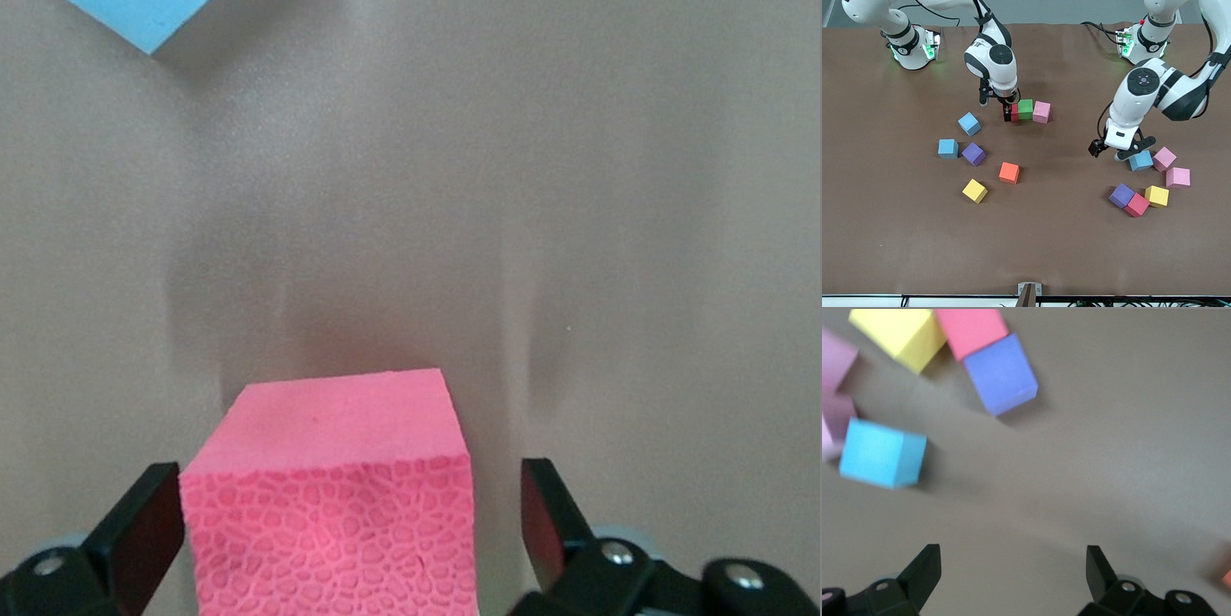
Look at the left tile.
**Question:** Compute the distance from the fingertips to the red block at (334,505). [millimeters]
**Answer:** 51

